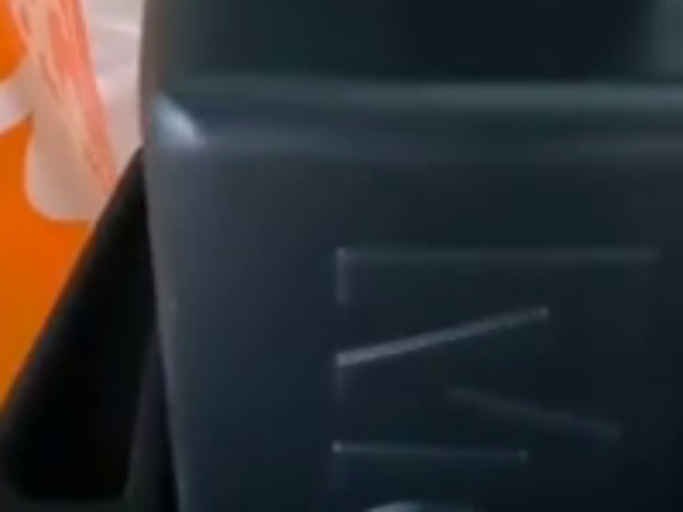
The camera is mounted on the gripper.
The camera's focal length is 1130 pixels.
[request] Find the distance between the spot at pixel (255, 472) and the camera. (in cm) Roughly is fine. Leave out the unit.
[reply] 7
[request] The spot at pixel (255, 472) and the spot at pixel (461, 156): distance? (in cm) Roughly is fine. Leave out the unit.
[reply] 2
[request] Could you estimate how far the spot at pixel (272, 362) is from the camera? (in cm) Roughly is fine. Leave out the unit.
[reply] 6
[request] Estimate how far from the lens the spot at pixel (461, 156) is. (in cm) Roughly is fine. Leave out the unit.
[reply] 6
